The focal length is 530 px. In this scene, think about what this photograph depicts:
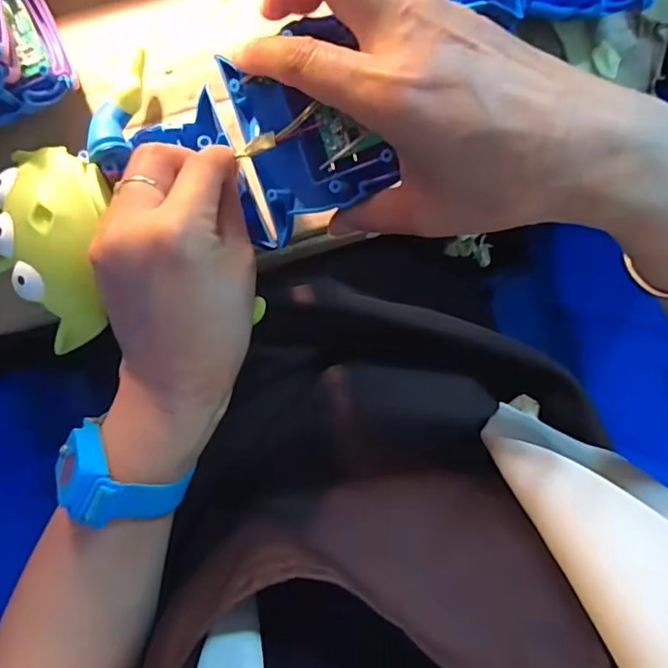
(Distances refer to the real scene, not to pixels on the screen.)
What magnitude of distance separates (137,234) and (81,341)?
0.100m

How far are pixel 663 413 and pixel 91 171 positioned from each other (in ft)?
1.874

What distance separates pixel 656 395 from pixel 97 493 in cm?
55.6

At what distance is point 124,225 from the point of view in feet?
0.652

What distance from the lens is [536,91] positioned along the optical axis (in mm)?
184

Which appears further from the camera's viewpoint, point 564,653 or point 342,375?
point 342,375

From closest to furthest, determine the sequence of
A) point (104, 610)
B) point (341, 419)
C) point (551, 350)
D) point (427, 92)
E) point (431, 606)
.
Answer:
point (427, 92), point (431, 606), point (104, 610), point (341, 419), point (551, 350)

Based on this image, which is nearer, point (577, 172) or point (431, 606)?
point (577, 172)

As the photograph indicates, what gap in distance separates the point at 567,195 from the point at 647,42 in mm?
217

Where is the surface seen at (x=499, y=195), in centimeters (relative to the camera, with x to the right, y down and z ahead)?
(5.9, -5.1, 19.4)

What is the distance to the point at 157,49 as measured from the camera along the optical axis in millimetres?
312

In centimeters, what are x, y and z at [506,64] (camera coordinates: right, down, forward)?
(6.0, -9.5, 18.6)

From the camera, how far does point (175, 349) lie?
8.61 inches

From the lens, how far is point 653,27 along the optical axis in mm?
326

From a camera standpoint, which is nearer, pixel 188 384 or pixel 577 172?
pixel 577 172

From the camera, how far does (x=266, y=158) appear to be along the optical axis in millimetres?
258

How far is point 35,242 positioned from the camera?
23.3 cm

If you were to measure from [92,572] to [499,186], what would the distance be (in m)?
0.247

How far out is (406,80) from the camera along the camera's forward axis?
182mm

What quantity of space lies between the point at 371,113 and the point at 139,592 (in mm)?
246

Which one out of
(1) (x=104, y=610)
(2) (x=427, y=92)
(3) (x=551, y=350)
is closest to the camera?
(2) (x=427, y=92)

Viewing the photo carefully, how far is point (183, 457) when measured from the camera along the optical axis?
0.805 ft

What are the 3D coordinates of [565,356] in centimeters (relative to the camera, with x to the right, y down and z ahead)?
(30.0, 2.7, 72.2)
